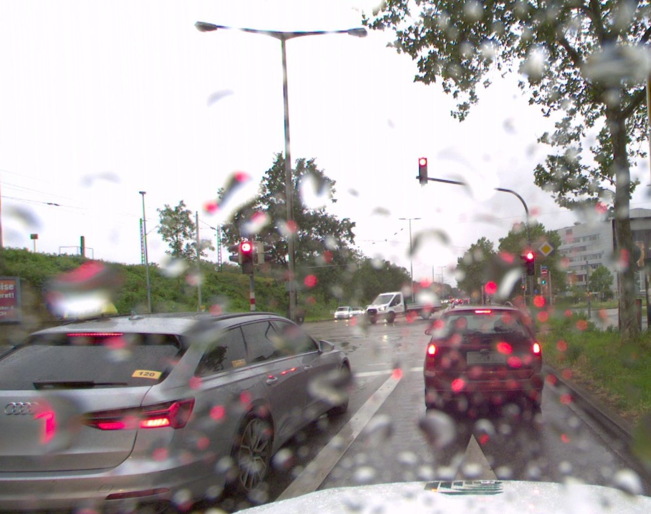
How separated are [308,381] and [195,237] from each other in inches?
1641

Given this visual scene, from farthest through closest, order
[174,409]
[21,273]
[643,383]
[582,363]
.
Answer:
[21,273]
[582,363]
[643,383]
[174,409]

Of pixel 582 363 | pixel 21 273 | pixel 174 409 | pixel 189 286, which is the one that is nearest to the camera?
pixel 174 409

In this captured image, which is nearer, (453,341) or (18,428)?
(18,428)

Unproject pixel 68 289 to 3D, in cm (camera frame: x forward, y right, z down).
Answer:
(3849, -1650, 244)

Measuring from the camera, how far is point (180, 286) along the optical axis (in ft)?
175

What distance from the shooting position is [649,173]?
5959 mm

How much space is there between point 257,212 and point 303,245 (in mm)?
7617

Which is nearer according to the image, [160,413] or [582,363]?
[160,413]

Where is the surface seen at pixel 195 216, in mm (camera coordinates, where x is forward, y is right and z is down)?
(45978, -10234, -3200)

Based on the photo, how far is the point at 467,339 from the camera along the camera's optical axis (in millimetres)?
5867

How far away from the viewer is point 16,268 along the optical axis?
37.6 m

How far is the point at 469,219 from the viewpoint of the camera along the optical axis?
16.3m

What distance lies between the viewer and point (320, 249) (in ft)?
217

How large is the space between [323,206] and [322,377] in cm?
6721

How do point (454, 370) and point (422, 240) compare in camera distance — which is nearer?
point (454, 370)

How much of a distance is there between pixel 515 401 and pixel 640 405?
2.11 metres

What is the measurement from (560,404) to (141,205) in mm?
38242

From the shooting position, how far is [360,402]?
7.00 meters

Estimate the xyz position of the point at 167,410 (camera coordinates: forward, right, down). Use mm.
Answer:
(3364, -946, 977)

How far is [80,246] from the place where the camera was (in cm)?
4863

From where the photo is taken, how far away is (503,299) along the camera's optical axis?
5.88m

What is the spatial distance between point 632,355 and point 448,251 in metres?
4.33
